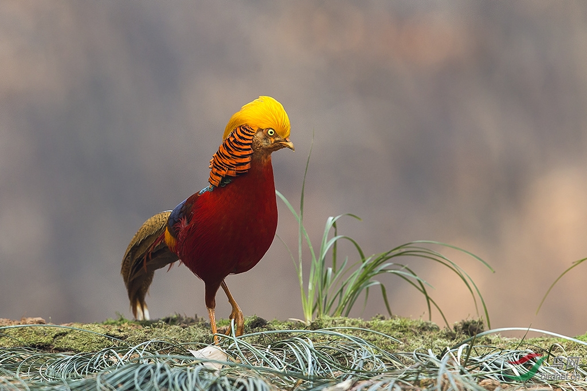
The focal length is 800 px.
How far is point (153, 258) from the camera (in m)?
1.315
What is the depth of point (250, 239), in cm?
110.7
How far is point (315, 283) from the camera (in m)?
1.492
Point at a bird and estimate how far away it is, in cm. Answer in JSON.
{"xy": [218, 214], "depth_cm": 110.3}
